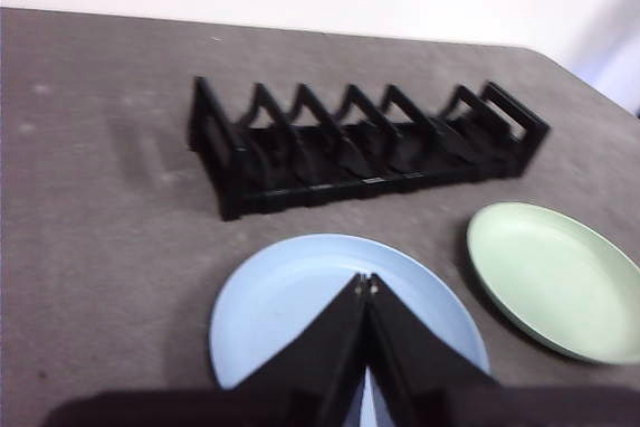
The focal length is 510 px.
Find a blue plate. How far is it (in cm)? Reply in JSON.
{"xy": [292, 290], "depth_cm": 40.4}
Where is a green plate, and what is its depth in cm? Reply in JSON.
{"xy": [564, 277], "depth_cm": 52.1}
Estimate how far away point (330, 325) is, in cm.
10.1
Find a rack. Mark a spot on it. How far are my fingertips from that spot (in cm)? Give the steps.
Where the fingertips would meet: pixel (365, 290), depth ≈ 13.3 cm
Rack: pixel (363, 143), depth ≈ 58.4 cm
Ahead = object depth - fingertip depth = 58.4 - 13.3 = 45.1 cm
Right of the fingertips ≈ -0.3 cm
Down from the fingertips ≈ -7.9 cm
Total distance = sqrt(ahead^2 + right^2 + down^2) = sqrt(45.1^2 + (-0.3)^2 + (-7.9)^2) = 45.8 cm
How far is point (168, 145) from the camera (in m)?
0.51
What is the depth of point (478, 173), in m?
0.61
